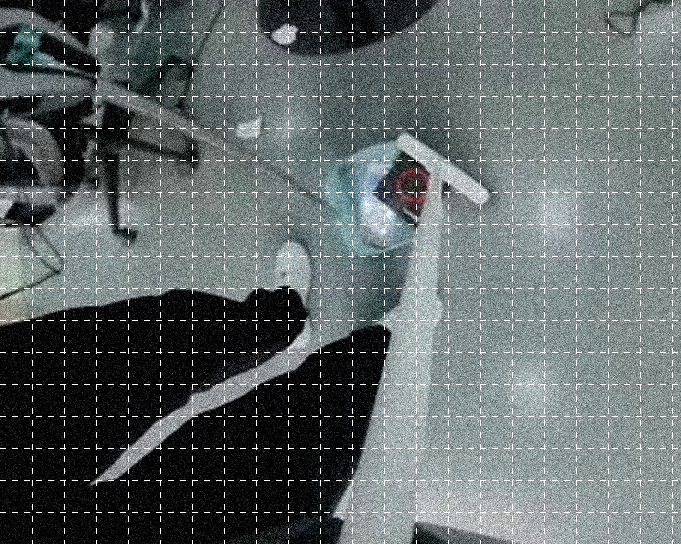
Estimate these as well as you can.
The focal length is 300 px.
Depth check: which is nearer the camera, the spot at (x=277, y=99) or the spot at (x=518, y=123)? The spot at (x=518, y=123)
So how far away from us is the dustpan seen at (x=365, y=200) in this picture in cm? 78.5 centimetres
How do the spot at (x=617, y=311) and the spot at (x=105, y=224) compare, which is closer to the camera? The spot at (x=617, y=311)
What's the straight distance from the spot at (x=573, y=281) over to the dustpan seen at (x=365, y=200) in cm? 53.5 centimetres
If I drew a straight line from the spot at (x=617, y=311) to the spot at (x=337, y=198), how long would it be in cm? 72.9 centimetres
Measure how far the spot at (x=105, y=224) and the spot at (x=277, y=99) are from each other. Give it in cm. 92.2 centimetres
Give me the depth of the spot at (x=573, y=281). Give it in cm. 61.7 centimetres
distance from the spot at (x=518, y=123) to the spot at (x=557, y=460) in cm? 86.7 centimetres
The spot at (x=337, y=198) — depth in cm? 76.7 centimetres
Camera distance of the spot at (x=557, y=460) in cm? 59.2 centimetres
